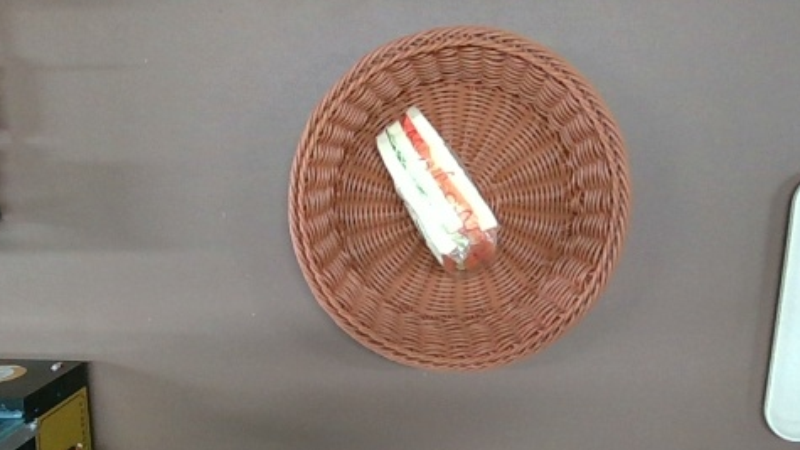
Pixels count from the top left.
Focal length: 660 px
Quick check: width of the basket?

around 0.289 m

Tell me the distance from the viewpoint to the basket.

around 0.588 m

